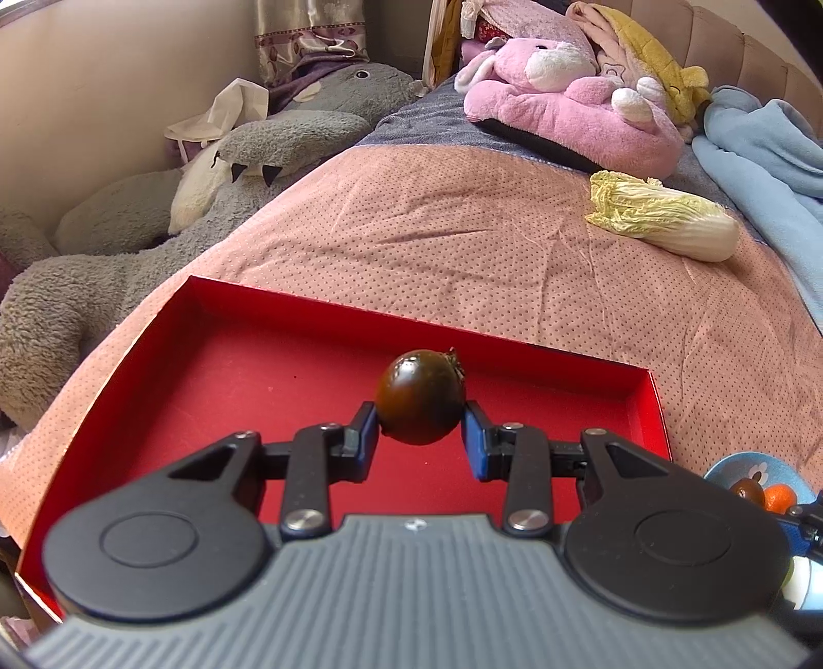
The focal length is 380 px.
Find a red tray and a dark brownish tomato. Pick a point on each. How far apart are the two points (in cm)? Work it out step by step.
Red tray: pixel (227, 358), depth ≈ 23.0 cm
Dark brownish tomato: pixel (421, 391), depth ≈ 13.2 cm
Gap in the image plane ≈ 12.7 cm
Depth gap = 23.0 - 13.2 = 9.8 cm
Straight-line distance = √(gap in the image plane² + depth gap²) = √(12.7² + 9.8²) = 16.0 cm
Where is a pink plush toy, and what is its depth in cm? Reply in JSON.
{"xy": [538, 87], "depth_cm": 49.8}
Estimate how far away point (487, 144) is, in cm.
52.1
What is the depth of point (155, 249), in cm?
63.1
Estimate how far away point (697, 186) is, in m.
0.579
